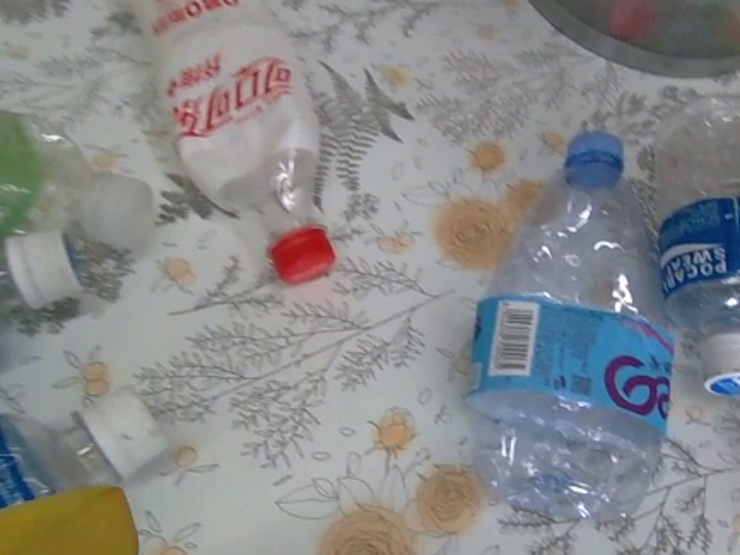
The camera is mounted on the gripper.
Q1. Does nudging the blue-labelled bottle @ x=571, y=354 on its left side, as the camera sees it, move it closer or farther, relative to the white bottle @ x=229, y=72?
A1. farther

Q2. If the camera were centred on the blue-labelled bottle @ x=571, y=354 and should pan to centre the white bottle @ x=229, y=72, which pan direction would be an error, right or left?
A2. right

